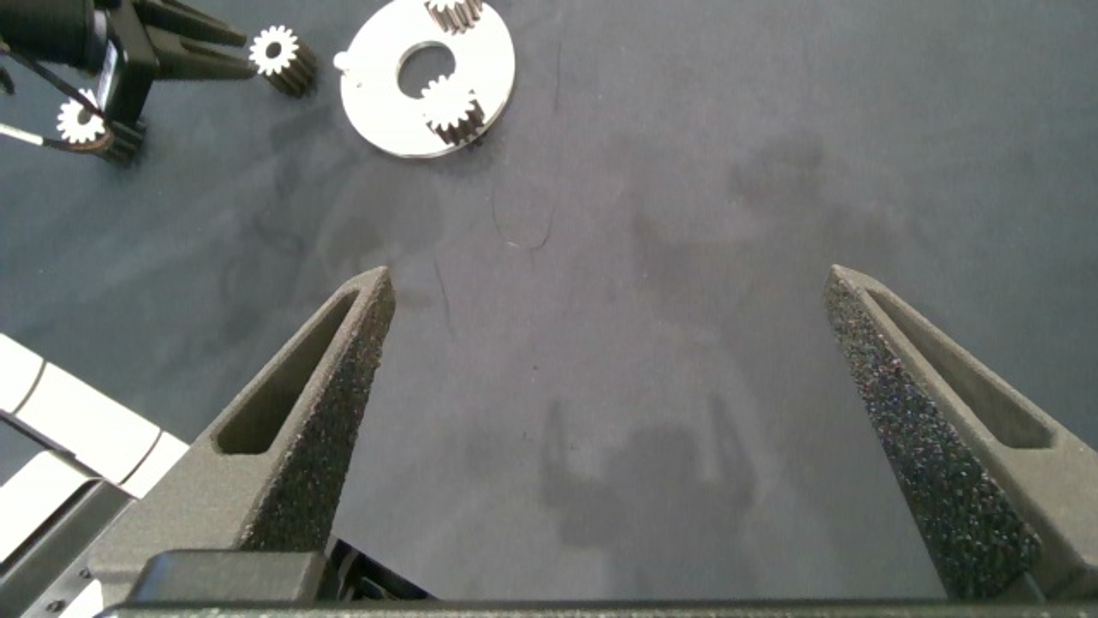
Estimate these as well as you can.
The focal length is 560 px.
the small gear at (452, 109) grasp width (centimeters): 4
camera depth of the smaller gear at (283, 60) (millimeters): 423
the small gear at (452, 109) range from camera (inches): 15
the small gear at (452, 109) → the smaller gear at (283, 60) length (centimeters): 15
